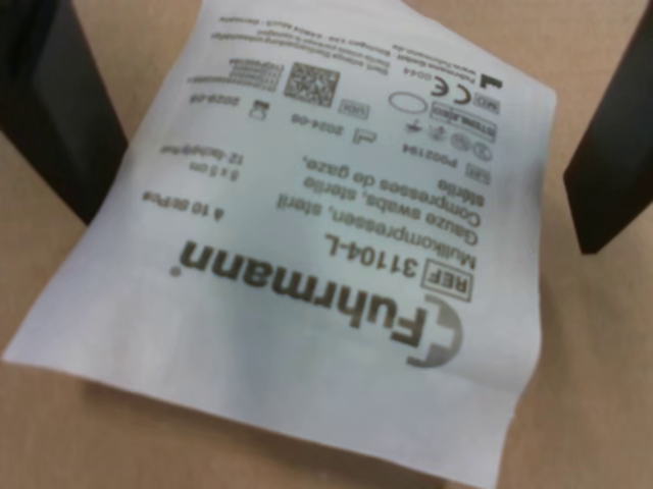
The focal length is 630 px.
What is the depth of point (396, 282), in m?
0.094
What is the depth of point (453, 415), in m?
0.092
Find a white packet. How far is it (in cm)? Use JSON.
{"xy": [304, 262], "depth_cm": 9.4}
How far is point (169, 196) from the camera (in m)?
0.098
